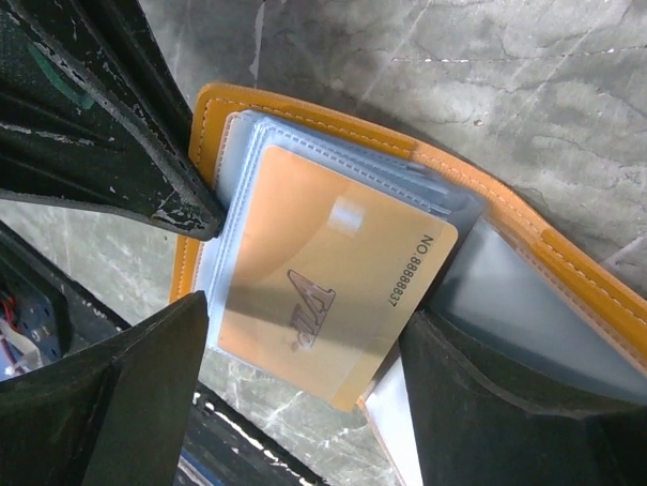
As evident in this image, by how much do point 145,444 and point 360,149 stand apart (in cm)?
8.6

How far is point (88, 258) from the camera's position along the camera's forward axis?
0.283 meters

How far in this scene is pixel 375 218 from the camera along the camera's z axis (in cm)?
12.0

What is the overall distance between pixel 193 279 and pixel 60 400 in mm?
92

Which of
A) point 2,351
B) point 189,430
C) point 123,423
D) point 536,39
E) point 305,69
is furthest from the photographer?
point 2,351

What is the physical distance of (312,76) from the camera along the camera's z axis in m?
0.146

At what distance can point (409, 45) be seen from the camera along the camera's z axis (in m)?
0.126

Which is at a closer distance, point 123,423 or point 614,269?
point 123,423

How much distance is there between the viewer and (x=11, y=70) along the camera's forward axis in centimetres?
10.6

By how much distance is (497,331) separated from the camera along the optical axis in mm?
119

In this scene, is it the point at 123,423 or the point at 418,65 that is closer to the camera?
the point at 123,423

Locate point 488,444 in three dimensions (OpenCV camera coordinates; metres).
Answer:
(0.025, 0.031, 0.070)

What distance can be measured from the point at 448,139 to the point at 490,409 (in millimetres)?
80

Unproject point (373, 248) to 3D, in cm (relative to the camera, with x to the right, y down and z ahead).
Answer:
(1.3, 0.2, 12.4)

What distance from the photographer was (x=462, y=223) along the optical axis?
11.9cm

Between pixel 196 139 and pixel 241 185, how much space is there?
0.67 inches

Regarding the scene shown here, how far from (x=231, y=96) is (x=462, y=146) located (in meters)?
0.063

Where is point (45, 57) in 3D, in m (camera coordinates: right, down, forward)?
(-0.062, -0.041, 0.102)

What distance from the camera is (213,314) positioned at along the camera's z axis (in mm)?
155

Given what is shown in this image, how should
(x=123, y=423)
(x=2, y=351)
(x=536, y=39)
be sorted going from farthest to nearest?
(x=2, y=351) → (x=536, y=39) → (x=123, y=423)

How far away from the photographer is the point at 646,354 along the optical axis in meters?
0.101

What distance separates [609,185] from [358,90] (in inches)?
2.82

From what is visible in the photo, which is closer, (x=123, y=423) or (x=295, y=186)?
(x=123, y=423)
